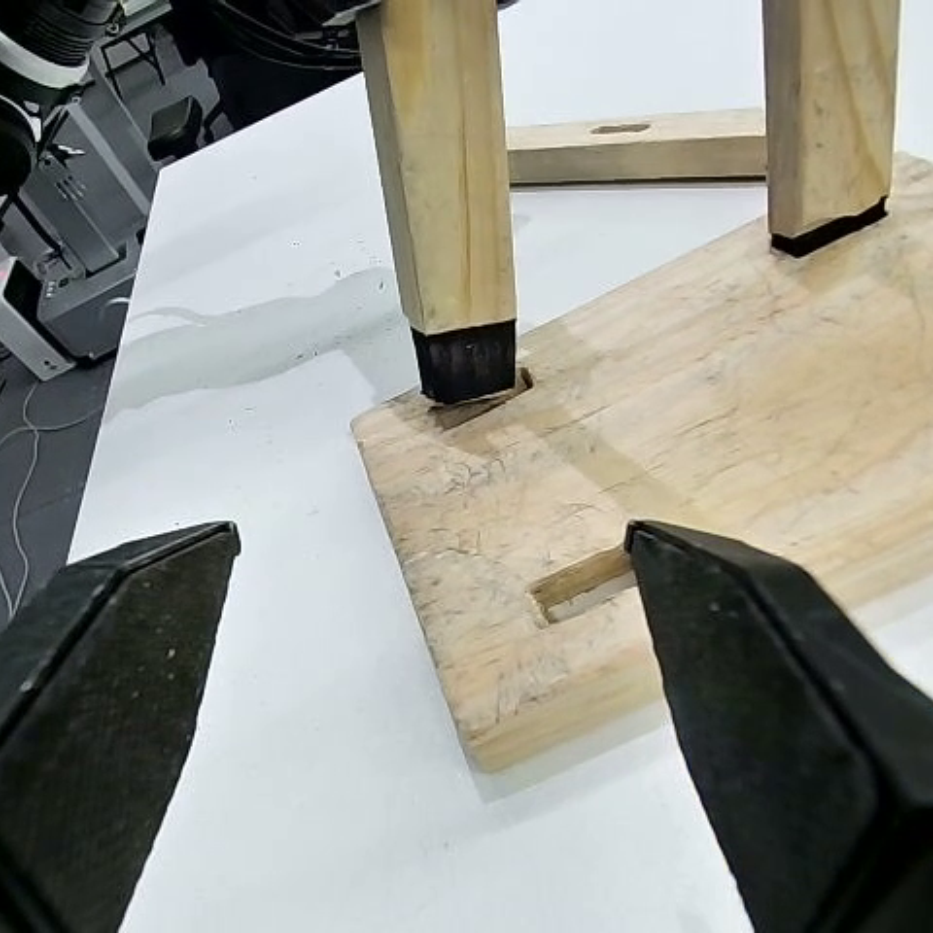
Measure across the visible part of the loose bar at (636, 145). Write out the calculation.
Actual size ≈ 3.3 cm
Endpoints: (635, 122), (639, 182)
Size in pixels = sqrt((639 - 635)^2 + (182 - 122)^2) = 60 px
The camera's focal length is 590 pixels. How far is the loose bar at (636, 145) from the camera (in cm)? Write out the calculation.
Distance = focal length * actual size / size in pixels = 590 * 3.3 / 60 = 32.5 cm
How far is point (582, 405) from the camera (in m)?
0.201
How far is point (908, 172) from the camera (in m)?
0.220
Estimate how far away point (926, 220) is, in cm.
20.1
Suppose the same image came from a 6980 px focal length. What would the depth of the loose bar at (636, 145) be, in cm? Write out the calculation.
Distance = focal length * actual size / size in pixels = 6980 * 3.3 / 60 = 383.9 cm
